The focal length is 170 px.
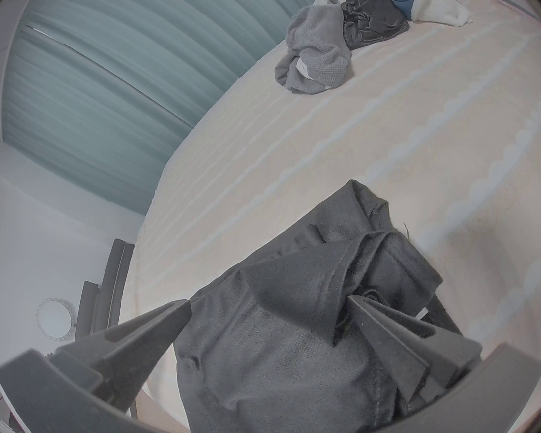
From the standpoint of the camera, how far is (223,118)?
593 millimetres

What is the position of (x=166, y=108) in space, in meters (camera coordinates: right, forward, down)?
(-0.864, 1.139, -0.902)

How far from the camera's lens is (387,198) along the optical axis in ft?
0.42

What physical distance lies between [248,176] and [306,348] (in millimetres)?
246

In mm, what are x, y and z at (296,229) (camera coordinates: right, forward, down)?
(25, 163, 13)

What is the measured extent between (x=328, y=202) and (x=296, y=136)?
0.468ft

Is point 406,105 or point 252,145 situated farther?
point 252,145

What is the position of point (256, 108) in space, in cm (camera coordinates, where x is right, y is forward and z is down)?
(-3.4, 39.9, -28.2)

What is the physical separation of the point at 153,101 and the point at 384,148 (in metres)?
1.66

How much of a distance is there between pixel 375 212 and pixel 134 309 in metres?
0.73

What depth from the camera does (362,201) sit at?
0.430 feet

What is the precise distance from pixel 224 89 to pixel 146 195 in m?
1.58

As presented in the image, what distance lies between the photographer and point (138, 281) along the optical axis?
20.23 inches

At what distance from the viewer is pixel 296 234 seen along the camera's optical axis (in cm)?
15.9

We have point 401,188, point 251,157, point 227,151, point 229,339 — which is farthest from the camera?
point 227,151

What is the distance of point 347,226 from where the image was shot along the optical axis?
0.13m

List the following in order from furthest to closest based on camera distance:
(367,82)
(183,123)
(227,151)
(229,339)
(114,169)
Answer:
1. (114,169)
2. (183,123)
3. (227,151)
4. (367,82)
5. (229,339)

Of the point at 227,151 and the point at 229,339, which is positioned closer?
the point at 229,339

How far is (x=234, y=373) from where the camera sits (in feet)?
0.42

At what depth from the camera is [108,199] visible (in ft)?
5.68

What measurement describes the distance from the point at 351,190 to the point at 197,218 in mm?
313

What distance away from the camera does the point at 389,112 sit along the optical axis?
0.494 feet

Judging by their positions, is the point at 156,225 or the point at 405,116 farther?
the point at 156,225
